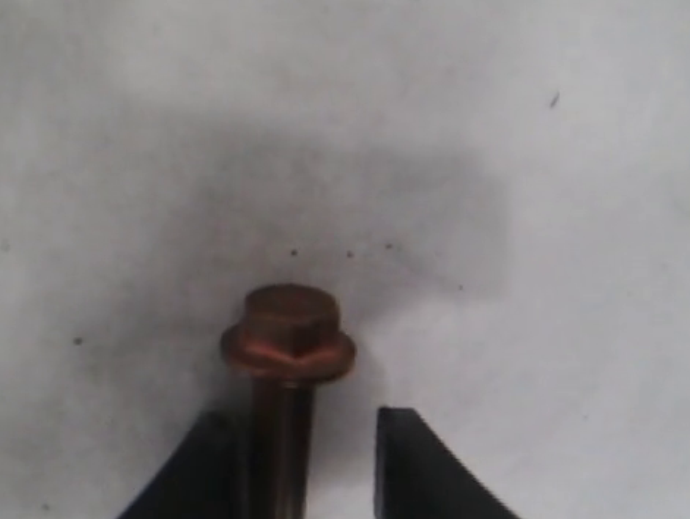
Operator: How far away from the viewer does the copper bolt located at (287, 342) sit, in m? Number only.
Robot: 0.109
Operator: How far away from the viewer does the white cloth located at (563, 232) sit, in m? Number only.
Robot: 0.147
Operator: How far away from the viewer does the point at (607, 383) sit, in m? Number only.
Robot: 0.158
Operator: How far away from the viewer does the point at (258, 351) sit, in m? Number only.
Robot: 0.109
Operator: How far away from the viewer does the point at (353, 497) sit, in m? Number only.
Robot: 0.142
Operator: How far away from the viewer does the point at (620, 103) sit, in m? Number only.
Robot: 0.144
